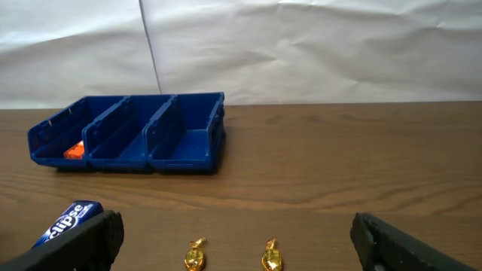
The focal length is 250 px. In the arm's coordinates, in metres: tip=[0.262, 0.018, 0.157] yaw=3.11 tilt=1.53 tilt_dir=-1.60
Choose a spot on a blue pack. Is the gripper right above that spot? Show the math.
Blue pack: at (66, 221)
Where the gripper would land: below the image
Error right in the image: about -0.216 m
Error up in the image: about 0.124 m
Image right, in the arm's axes = (cos(yaw), sin(yaw)) = (cos(3.11), sin(3.11)) = (-1.000, 0.032)
Image up, in the arm's axes = (-sin(yaw), cos(yaw)) = (-0.032, -1.000)
Move = error right * image right + error up * image up = -0.216 * (-1.000, 0.032) + 0.124 * (-0.032, -1.000) = (0.212, -0.131) m
Target = tip + move = (0.262, 0.018) + (0.212, -0.131) = (0.474, -0.113) m
Length of the move = sqrt(0.212^2 + (-0.131)^2) = 0.249 m
Lined up (within 0.02 m)? 0.249 >= 0.02, so no
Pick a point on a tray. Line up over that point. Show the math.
Tray: at (184, 147)
Where the gripper would land: below the image
Error right in the image: about -0.119 m
Error up in the image: about 0.316 m
Image right, in the arm's axes = (cos(yaw), sin(yaw)) = (cos(3.11), sin(3.11)) = (-1.000, 0.032)
Image up, in the arm's axes = (-sin(yaw), cos(yaw)) = (-0.032, -1.000)
Move = error right * image right + error up * image up = -0.119 * (-1.000, 0.032) + 0.316 * (-0.032, -1.000) = (0.109, -0.320) m
Target = tip + move = (0.262, 0.018) + (0.109, -0.320) = (0.371, -0.302) m
Length of the move = sqrt(0.109^2 + (-0.320)^2) = 0.338 m
Lined up to begin with (within 0.02 m)? 0.338 >= 0.02, so no
